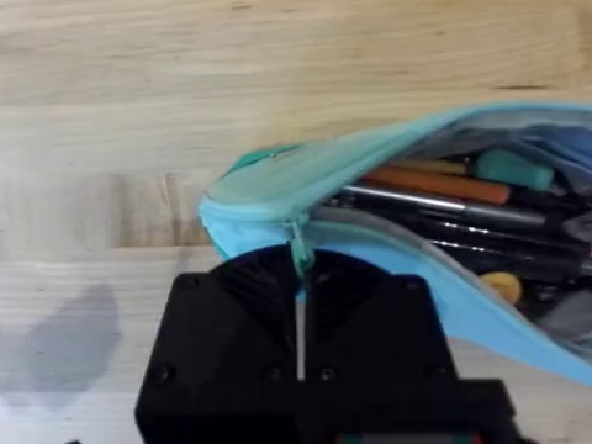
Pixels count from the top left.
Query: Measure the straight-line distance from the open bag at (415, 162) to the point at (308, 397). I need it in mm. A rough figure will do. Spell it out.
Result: One hundred seventy-four millimetres
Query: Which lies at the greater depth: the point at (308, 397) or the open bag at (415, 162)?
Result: The open bag at (415, 162)
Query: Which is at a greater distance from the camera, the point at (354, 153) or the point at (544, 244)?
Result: The point at (544, 244)
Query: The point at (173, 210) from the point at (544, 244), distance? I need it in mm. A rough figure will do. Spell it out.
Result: Two hundred thirteen millimetres
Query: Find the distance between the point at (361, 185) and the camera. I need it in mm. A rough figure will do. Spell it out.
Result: Two hundred thirty-seven millimetres
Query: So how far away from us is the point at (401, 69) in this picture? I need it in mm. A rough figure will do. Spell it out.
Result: Two hundred seventy-one millimetres
